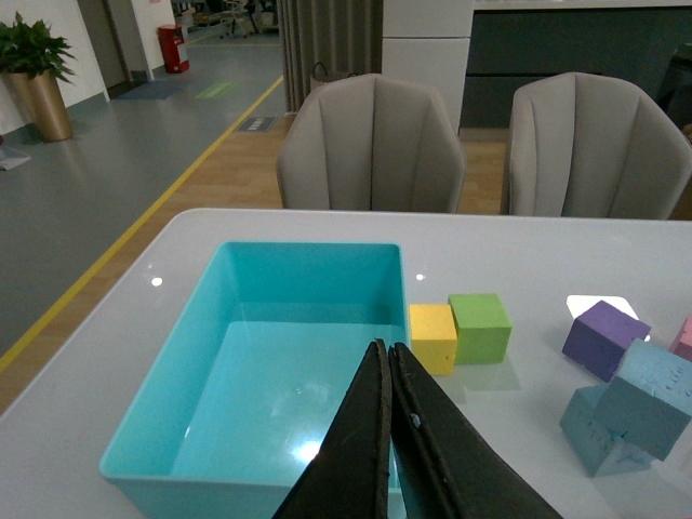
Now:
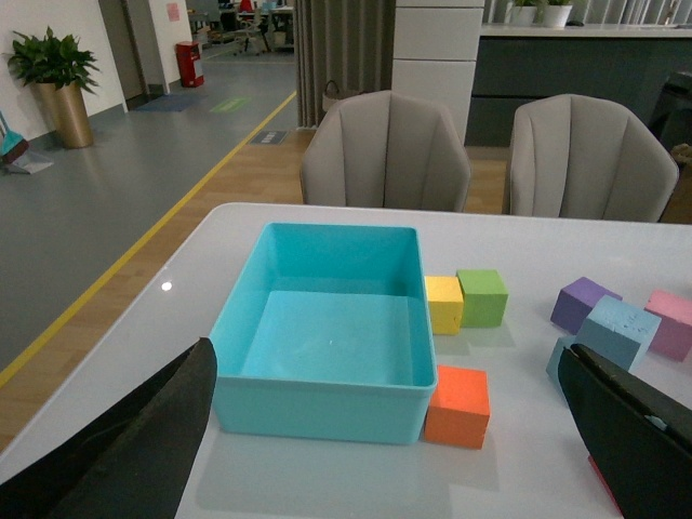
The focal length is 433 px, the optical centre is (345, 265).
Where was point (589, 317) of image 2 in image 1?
[620, 374]
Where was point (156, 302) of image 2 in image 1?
[95, 338]
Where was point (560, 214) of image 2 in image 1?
[565, 208]
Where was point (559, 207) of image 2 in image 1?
[563, 199]
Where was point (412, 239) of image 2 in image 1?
[395, 257]
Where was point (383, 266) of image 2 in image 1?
[362, 288]
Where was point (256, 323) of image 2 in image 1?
[209, 367]
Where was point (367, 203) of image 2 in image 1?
[350, 202]
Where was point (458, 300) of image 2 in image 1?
[451, 336]
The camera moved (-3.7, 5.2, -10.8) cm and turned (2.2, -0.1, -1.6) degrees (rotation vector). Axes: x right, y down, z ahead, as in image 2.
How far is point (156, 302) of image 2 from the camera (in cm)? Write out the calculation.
In image 1: (95, 338)
Lens distortion: small
With the camera's turn undone = (95, 338) rotated by (-2.2, 0.1, 1.6) degrees = (92, 348)
Disparity in x = 92 − 156 = -64 px
Pixels from centre = 92 − 345 = -253 px
Depth = (focal length × move right − pixels from centre × move ahead) / disparity = (433 × (-3.7) − (-253) × (-10.8)) / (-64) = (-1602.1 − 2732.4) / (-64) = -4334.5 / (-64) = 67.7 cm
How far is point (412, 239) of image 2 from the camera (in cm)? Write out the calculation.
In image 1: (395, 257)
Lens distortion: small
With the camera's turn undone = (395, 257) rotated by (-2.2, 0.1, 1.6) degrees = (396, 275)
Disparity in y = 275 − 239 = 36 px
Pixels from centre = 275 − 265 = 10 px
Depth = (focal length × move down − pixels from centre × move ahead) / disparity = (433 × 5.2 − 10 × (-10.8)) / 36 = (2251.6 − (-108)) / 36 = 2359.6 / 36 = 65.5 cm
